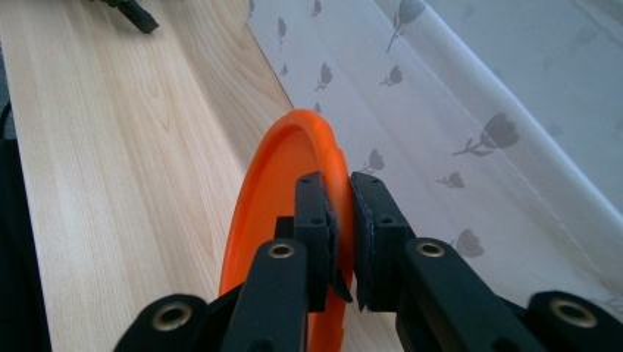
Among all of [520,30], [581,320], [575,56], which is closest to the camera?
[581,320]

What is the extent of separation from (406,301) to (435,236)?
0.17 m

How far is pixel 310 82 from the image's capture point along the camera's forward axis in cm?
32.5

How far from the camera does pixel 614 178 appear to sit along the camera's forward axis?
35.2 centimetres

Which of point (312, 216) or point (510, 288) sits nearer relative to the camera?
point (312, 216)

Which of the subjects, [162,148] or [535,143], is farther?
[162,148]

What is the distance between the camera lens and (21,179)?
29.8 cm

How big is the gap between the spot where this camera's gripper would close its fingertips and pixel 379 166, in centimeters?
16.1

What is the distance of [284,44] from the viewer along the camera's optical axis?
351 mm

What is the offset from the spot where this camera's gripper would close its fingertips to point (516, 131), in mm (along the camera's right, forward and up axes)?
(95, 48, 29)

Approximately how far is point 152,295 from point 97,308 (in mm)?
38

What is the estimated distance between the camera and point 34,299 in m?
0.26

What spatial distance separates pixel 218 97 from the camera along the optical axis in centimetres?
36.8

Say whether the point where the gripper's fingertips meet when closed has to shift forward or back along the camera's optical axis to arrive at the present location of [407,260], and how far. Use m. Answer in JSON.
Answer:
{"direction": "back", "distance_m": 0.044}

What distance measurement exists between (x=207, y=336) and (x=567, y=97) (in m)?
0.46

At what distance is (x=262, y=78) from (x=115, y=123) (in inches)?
6.77

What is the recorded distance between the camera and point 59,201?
273mm

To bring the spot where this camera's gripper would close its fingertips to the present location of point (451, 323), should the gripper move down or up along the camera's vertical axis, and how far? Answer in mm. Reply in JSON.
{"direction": "down", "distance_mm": 17}

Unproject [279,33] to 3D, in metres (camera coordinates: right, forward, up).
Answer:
(-0.034, 0.351, 0.158)

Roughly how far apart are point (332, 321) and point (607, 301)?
144 mm

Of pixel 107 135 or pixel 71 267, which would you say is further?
pixel 107 135

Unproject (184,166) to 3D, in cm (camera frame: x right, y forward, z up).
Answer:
(-12.5, 31.5, 0.9)

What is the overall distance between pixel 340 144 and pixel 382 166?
0.204ft

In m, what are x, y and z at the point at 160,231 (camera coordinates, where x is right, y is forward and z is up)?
(-0.132, 0.280, -0.049)

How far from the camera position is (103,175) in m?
0.29

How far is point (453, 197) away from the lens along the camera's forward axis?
206mm

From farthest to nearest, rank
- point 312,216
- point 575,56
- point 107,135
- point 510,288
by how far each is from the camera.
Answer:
point 575,56 → point 107,135 → point 510,288 → point 312,216
